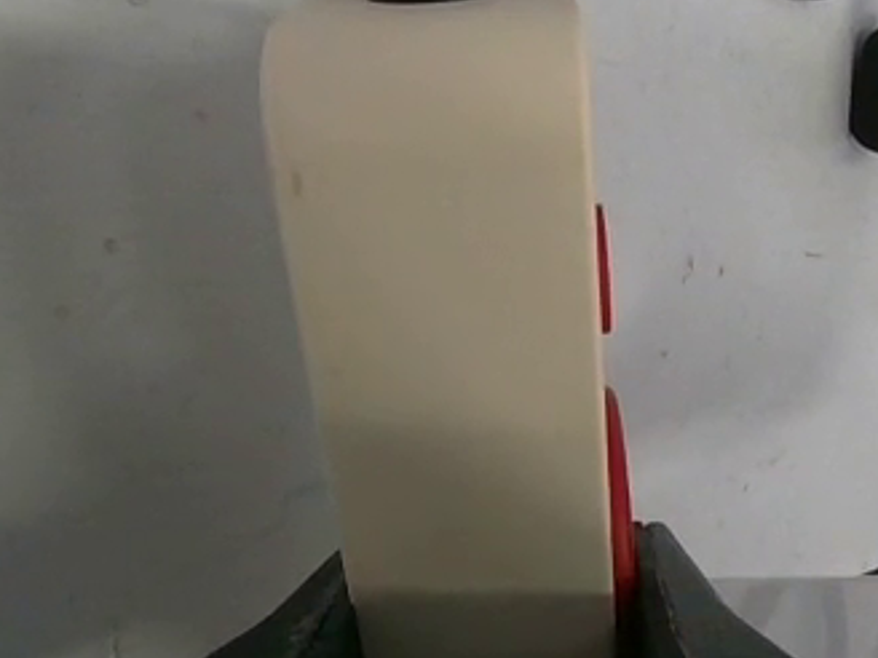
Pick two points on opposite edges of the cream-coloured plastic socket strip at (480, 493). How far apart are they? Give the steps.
Physical size: about 2.7 cm
Endpoints: (338, 501), (606, 487)
Size in pixels = sqrt((606 - 338)^2 + (501 - 487)^2) = 268 px
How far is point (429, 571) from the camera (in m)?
0.108
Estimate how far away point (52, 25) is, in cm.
11.9
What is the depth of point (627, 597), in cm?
12.0
